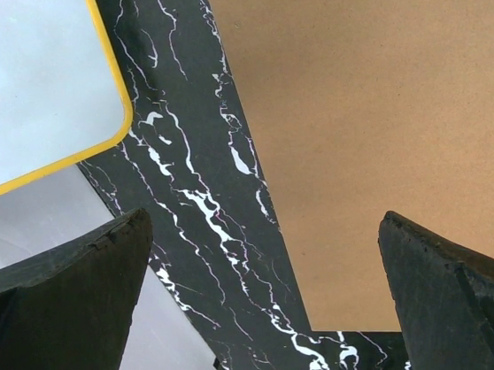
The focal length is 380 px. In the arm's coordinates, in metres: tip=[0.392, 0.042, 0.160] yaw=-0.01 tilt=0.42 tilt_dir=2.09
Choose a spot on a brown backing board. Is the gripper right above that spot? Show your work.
Brown backing board: at (442, 73)
Where the gripper would land: (310, 99)
Offset right in the picture: about 0.082 m
Offset up in the picture: about 0.024 m
Picture right, in the arm's axes = (cos(yaw), sin(yaw)) = (cos(-0.01), sin(-0.01)) = (1.000, -0.010)
Picture up, in the arm's axes = (-sin(yaw), cos(yaw)) = (0.010, 1.000)
Move = offset right * picture right + offset up * picture up = 0.082 * (1.000, -0.010) + 0.024 * (0.010, 1.000) = (0.082, 0.023) m
Target = tip + move = (0.392, 0.042) + (0.082, 0.023) = (0.474, 0.065) m
Distance to move = sqrt(0.082^2 + 0.023^2) = 0.085 m
Lined up (within 0.02 m)? 0.085 >= 0.02, so no
